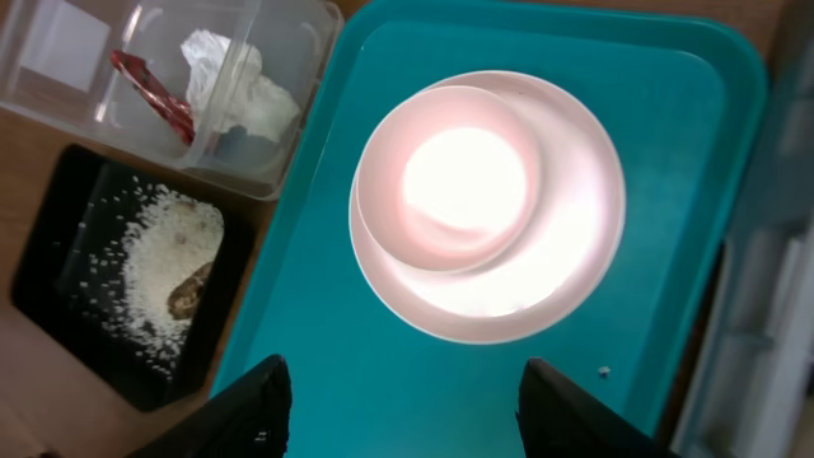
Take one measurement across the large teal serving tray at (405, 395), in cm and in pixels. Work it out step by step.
Real size ≈ 30.5 cm
Opposite edges: (292, 167), (696, 307)
Size in pixels = √((696 - 292)² + (307 - 167)²) = 428 px
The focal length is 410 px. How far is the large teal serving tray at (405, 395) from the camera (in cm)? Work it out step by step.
Distance = focal length × real size / size in pixels = 410 × 30.5 / 428 = 29.2 cm
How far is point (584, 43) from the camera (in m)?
0.29
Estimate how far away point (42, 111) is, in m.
0.42
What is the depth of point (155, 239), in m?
0.42
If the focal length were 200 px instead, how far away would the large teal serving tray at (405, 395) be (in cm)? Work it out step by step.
Distance = focal length × real size / size in pixels = 200 × 30.5 / 428 = 14.3 cm
